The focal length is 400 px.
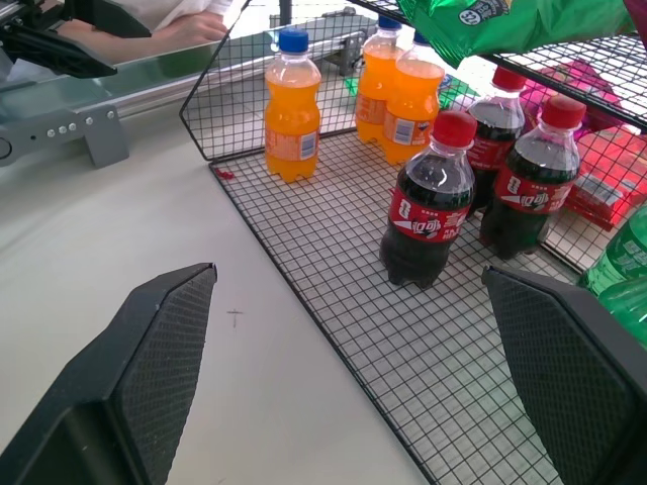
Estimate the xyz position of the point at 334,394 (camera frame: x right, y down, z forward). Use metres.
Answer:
(0.011, 0.111, 0.287)

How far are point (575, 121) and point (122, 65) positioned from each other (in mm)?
522

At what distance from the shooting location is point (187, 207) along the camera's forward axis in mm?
427

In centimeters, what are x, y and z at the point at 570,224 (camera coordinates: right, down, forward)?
(28.2, -1.9, 44.1)

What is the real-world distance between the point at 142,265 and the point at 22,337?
0.10 m

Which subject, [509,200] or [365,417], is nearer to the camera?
[365,417]

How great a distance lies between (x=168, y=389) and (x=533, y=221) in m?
0.37

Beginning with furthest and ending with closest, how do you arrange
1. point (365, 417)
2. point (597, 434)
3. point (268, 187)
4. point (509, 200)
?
point (268, 187) > point (509, 200) > point (365, 417) > point (597, 434)

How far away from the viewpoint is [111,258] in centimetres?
36.8

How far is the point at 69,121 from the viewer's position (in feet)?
1.37

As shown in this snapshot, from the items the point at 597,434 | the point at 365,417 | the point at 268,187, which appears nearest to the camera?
the point at 597,434

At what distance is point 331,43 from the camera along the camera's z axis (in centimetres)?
66.6

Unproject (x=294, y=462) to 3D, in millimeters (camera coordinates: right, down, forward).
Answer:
(-15, 141, 252)

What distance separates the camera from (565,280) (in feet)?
1.28

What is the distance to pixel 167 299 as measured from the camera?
7.5 cm

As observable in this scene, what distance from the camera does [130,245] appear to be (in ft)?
1.25

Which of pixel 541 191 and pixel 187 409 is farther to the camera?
pixel 541 191

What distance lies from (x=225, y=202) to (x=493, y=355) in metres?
0.30

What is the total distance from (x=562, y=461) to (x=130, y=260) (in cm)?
36.9

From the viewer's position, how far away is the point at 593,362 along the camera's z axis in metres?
0.06

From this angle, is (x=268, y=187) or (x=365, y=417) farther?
(x=268, y=187)

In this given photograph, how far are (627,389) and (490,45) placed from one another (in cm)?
19.8

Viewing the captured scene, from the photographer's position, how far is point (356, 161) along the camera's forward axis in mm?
521
